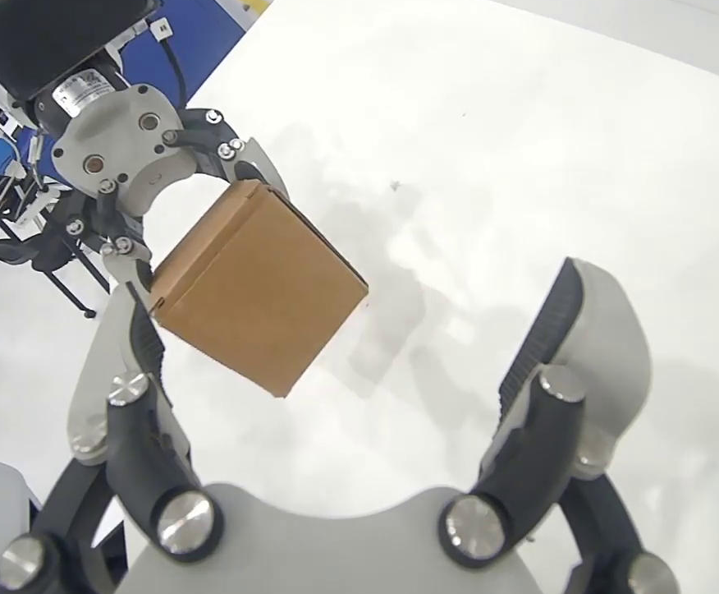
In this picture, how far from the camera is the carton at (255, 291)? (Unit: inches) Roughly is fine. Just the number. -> 7
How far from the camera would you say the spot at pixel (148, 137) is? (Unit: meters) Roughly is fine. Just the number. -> 0.20
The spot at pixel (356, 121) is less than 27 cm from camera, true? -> no
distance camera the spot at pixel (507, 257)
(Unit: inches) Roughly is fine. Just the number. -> 10
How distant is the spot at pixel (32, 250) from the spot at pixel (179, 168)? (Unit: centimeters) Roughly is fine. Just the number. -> 202
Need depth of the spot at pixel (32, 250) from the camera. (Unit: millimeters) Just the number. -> 1664
